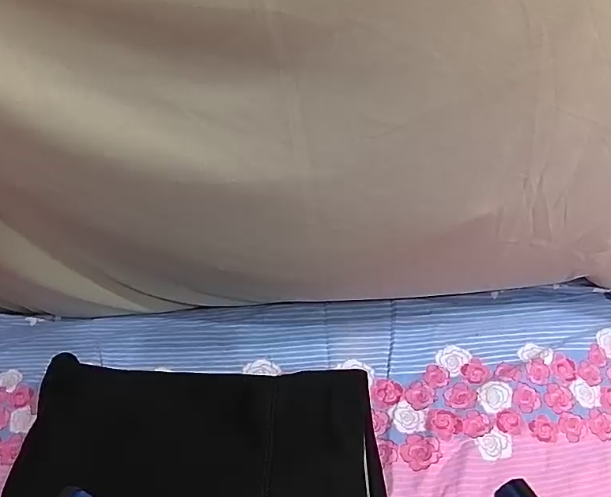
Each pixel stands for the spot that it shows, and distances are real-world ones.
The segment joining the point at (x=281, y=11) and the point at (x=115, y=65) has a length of 10.8 centimeters.
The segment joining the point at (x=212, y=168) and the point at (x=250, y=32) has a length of 10.1 centimeters.
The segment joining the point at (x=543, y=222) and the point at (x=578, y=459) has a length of 18.0 centimeters.
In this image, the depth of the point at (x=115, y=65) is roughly 27.7 centimeters.
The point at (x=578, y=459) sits 28.5 centimeters from the camera.
